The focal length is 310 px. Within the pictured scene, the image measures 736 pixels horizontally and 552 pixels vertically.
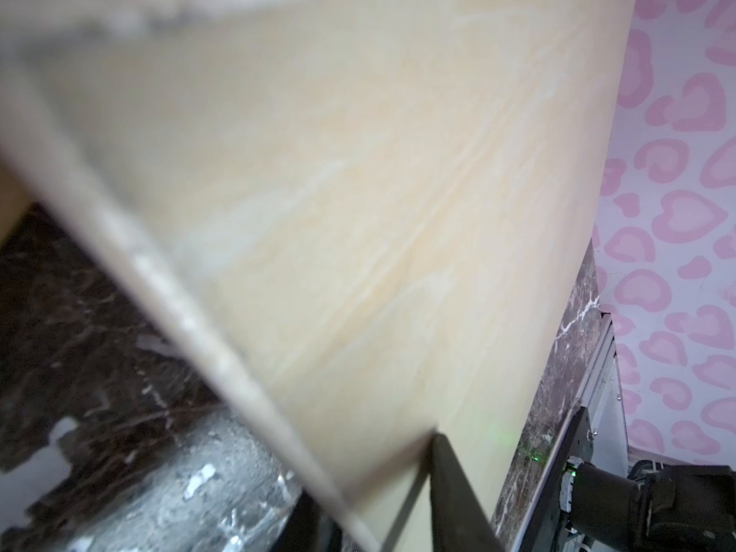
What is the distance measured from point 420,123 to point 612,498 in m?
0.403

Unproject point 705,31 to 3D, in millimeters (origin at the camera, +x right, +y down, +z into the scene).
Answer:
(409, -277, 350)

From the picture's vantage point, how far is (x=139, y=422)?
4.05 inches

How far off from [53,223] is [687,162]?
628 millimetres

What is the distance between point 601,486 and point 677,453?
1.474ft

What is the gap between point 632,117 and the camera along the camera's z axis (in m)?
0.422

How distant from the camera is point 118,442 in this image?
0.100 meters

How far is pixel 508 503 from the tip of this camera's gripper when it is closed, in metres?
0.242

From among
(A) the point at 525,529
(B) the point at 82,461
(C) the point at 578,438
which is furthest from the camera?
(C) the point at 578,438

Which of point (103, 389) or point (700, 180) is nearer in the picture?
point (103, 389)

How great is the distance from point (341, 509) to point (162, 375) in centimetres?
7.5

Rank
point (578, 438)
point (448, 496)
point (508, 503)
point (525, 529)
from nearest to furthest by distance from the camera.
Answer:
point (448, 496) → point (508, 503) → point (525, 529) → point (578, 438)

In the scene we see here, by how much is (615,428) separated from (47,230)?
2.363 ft

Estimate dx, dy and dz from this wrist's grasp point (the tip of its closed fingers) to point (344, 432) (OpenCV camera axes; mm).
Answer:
(-11, -16, -23)

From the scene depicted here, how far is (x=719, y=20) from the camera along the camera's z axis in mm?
340

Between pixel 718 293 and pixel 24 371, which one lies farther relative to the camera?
pixel 718 293

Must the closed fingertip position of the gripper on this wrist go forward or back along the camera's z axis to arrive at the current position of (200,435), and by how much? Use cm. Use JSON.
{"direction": "forward", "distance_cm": 1.9}

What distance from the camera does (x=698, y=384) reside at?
0.487 m

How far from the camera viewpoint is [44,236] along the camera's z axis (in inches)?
3.55

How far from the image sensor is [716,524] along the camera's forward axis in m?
0.226

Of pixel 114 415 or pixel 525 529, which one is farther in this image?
pixel 525 529

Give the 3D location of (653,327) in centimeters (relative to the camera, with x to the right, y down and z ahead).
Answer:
(48.9, 8.3, 50.1)

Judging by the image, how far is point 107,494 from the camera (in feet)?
0.322

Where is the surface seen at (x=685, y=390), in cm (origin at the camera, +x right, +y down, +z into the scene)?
(54.9, 18.6, 50.3)

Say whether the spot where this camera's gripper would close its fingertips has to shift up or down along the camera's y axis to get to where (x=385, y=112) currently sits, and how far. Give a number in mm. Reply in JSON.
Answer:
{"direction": "up", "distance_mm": 74}

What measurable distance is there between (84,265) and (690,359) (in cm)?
74.1

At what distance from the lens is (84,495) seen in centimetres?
9.5
